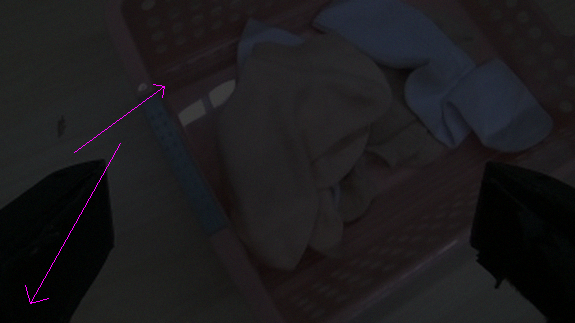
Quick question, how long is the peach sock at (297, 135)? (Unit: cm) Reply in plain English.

It measures roughly 15.3 cm.

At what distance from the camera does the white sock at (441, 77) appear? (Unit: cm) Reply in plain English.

Depth: 26.8 cm.

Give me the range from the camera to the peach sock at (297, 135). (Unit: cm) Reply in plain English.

22.7 cm or so.

